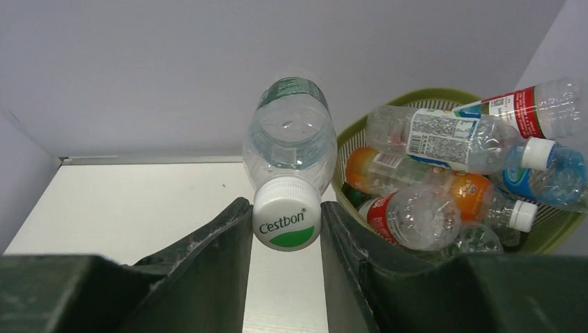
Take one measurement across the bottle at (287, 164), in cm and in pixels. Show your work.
True size ~ 5.2 cm
Endpoints: (243, 164), (334, 164)
Apparent size = 334 - 243 = 91 px
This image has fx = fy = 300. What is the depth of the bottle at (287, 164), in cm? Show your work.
Depth = focal length * true size / apparent size = 300 * 5.2 / 91 = 17.1 cm
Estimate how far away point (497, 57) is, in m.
0.521
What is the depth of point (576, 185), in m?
0.280
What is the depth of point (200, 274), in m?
0.062
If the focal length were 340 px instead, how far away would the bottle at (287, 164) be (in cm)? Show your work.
Depth = focal length * true size / apparent size = 340 * 5.2 / 91 = 19.4 cm
